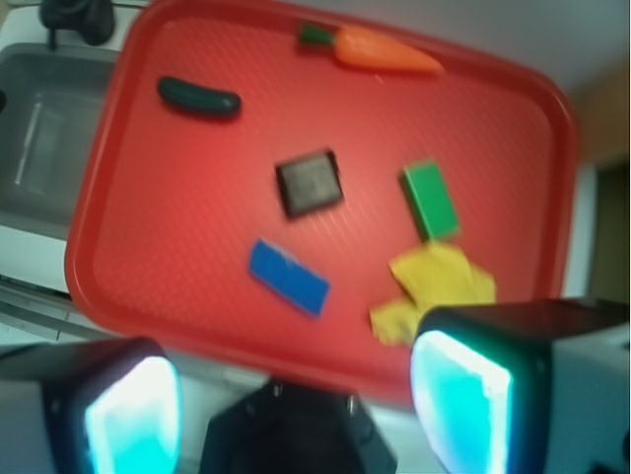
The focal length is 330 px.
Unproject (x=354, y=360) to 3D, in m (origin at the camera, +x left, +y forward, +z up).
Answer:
(-0.045, 0.263, -0.097)

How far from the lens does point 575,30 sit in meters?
0.225

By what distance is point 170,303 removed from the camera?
0.872ft

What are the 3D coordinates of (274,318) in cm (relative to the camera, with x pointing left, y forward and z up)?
(2.0, 26.5, -6.2)

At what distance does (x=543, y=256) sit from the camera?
0.270 meters

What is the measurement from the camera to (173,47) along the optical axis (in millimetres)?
278

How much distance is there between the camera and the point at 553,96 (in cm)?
27.0

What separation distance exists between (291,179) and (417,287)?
131 millimetres

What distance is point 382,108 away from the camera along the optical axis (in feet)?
0.905

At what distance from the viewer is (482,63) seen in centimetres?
26.8

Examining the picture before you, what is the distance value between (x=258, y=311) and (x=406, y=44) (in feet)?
0.846

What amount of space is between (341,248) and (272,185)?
0.254 feet

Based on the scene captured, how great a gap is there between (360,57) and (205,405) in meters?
0.318

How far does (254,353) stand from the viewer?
25.7 cm

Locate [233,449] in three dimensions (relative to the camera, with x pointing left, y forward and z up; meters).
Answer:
(0.050, 0.235, -0.155)

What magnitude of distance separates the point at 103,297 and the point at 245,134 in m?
0.181

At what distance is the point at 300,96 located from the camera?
276 millimetres

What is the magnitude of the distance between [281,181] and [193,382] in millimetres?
180
